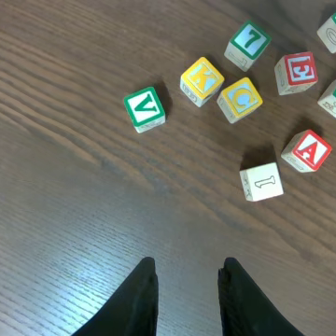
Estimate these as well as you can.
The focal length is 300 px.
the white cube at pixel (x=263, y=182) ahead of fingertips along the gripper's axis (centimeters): 17.2
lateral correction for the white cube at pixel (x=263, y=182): right
